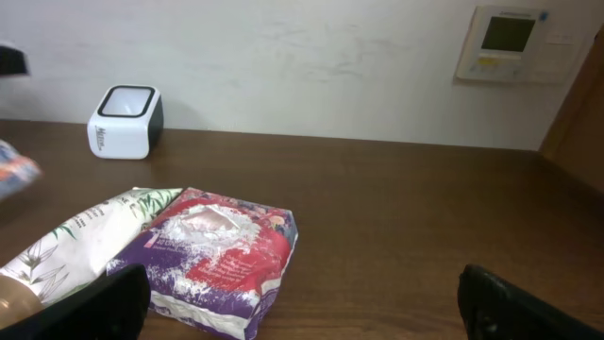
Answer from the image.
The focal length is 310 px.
Prompt: nearer the camera? the spot at (71, 166) or the spot at (349, 76)
a: the spot at (349, 76) b: the spot at (71, 166)
Response: b

Prompt: distance from camera to the spot at (492, 206)?
a: 89cm b: 329cm c: 171cm d: 46cm
Response: d

Prompt: Please report the distance between the lens and the spot at (283, 298).
a: 14cm b: 29cm
Response: b

